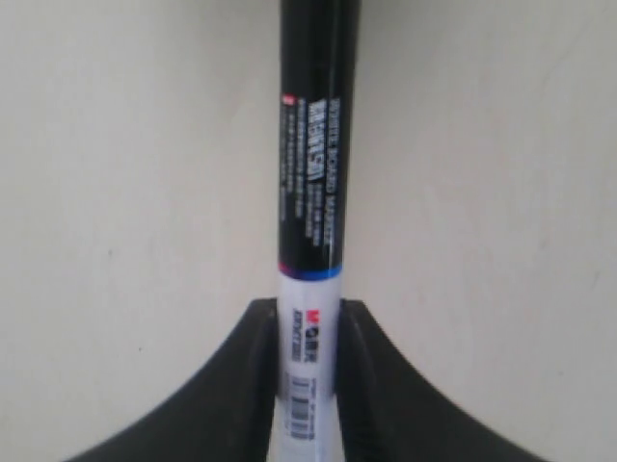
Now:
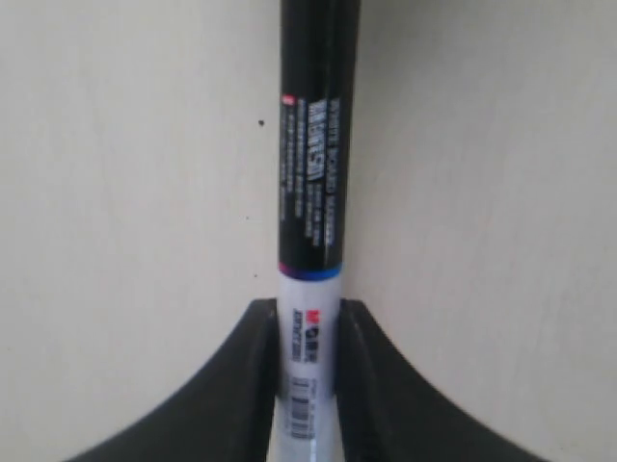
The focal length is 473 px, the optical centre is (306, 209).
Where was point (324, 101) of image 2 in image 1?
moved
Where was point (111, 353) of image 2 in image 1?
out of view
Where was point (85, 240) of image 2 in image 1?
out of view
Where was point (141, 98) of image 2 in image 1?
out of view
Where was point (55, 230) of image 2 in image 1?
out of view
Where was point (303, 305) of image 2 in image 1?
moved
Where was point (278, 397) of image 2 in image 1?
moved
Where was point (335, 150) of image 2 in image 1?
moved
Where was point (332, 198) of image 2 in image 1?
moved
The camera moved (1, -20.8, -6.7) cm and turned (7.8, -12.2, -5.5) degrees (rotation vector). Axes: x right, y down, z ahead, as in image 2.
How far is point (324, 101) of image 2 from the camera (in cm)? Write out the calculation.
Same point in image 1: it moved, so can't triangulate
Depth by eye: about 8.0 cm
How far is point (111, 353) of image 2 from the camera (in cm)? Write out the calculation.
Same point in image 1: out of view, so can't triangulate
Depth by eye: about 18.6 cm
